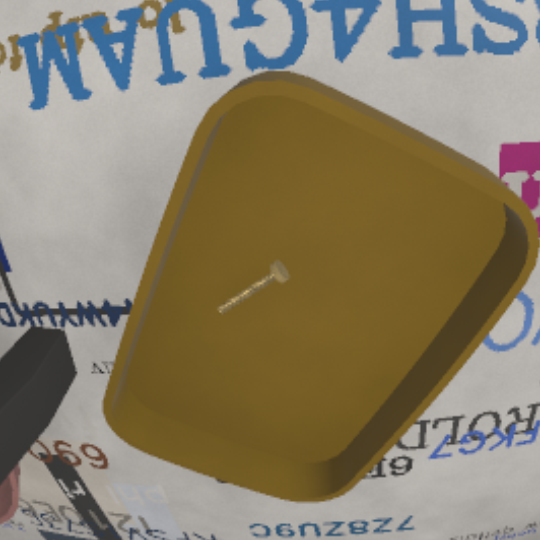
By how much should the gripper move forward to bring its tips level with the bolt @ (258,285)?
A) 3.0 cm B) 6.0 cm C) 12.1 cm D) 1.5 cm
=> B
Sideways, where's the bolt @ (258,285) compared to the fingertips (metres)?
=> Left: 0.016 m.
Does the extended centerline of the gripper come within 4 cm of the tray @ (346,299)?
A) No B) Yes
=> B
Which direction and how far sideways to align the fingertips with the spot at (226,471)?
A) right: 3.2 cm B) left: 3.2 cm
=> B
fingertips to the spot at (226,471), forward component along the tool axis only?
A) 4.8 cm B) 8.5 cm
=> A
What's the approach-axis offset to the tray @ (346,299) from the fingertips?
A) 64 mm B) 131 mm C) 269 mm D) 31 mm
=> A
